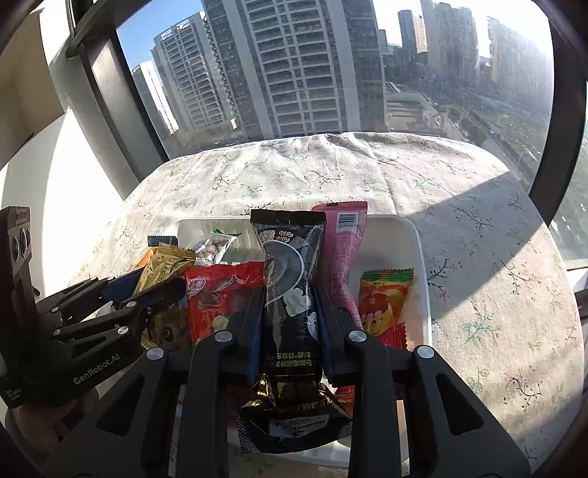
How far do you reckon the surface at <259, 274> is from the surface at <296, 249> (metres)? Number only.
0.038

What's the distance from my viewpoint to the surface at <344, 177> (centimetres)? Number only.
29.8

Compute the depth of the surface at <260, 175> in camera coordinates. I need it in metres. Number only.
0.350

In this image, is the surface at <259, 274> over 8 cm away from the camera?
yes

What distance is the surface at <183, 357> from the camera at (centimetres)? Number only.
6.9

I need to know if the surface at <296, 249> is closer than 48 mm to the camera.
no

